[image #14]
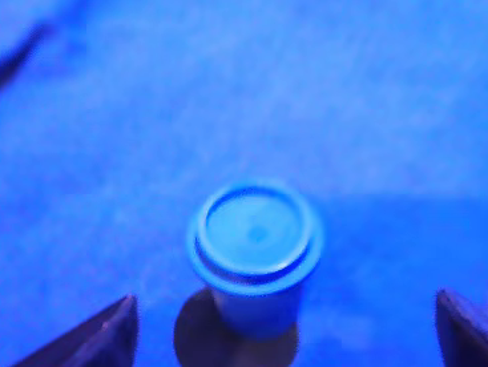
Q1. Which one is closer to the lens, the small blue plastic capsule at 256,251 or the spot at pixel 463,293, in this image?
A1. That would be the small blue plastic capsule at 256,251.

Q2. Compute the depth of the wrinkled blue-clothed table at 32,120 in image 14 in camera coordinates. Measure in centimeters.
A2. That's 23.1 centimeters.

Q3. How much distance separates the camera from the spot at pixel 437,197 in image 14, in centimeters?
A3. 21.0 centimeters or so.

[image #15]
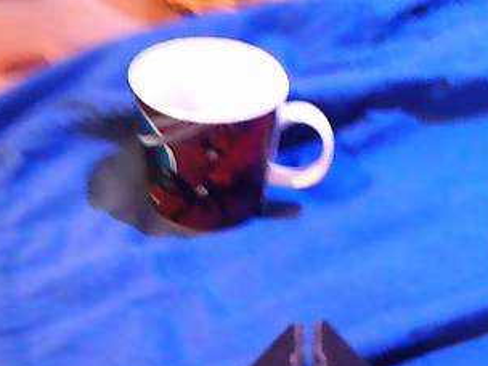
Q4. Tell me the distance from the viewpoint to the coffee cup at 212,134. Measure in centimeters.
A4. It's about 35.3 centimeters away.

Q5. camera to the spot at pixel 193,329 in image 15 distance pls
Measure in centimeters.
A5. Approximately 34.0 centimeters.

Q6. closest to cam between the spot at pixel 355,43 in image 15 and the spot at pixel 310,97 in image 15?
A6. Closer: the spot at pixel 310,97 in image 15

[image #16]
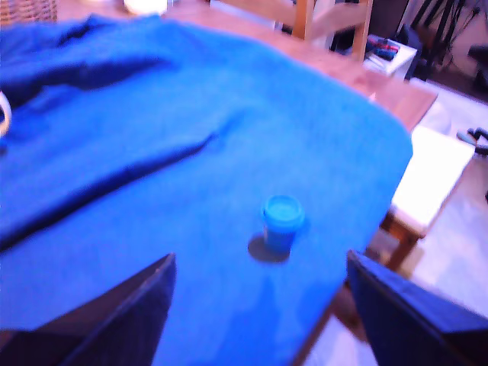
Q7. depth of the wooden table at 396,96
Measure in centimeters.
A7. 58.6 centimeters, roughly.

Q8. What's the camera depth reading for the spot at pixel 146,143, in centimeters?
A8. Looks like 37.4 centimeters.

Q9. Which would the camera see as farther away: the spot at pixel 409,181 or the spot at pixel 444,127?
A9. The spot at pixel 444,127.

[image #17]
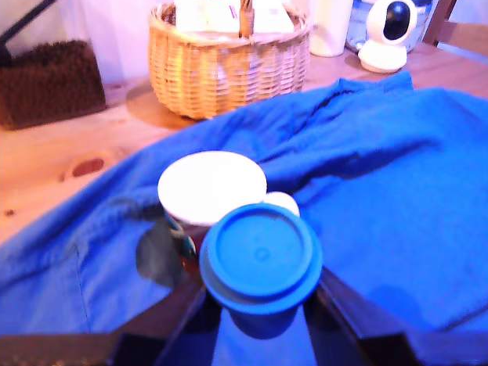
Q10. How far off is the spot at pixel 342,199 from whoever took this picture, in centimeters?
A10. 36.4 centimeters from the camera.

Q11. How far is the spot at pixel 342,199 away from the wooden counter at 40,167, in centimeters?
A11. About 34.0 centimeters apart.

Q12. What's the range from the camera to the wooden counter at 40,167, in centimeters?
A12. Its depth is about 40.9 centimeters.

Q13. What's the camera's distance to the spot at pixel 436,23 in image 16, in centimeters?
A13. The spot at pixel 436,23 in image 16 sits about 223.8 centimeters away.

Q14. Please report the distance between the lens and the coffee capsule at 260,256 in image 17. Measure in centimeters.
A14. About 9.9 centimeters from the camera.

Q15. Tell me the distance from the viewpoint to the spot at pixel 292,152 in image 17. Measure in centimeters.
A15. The depth is 37.8 centimeters.

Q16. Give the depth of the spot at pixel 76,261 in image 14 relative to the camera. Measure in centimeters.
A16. 19.2 centimeters from the camera.

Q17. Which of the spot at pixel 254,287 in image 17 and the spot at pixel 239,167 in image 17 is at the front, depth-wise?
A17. Closer: the spot at pixel 254,287 in image 17

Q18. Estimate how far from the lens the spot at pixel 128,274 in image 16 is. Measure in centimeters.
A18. That's 26.0 centimeters.

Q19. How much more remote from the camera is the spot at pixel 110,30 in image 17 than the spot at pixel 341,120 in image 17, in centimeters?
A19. 10.2 centimeters.

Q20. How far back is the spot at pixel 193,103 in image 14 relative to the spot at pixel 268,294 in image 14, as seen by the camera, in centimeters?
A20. I'd say 9.5 centimeters.

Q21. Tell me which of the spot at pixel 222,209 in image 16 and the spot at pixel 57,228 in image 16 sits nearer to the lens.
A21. The spot at pixel 57,228 in image 16 is closest.

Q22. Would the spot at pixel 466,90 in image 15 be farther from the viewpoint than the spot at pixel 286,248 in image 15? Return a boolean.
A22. True

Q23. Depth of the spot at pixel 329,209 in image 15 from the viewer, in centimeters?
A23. Its depth is about 41.8 centimeters.

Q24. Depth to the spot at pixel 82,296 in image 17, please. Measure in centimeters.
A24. Depth: 26.7 centimeters.

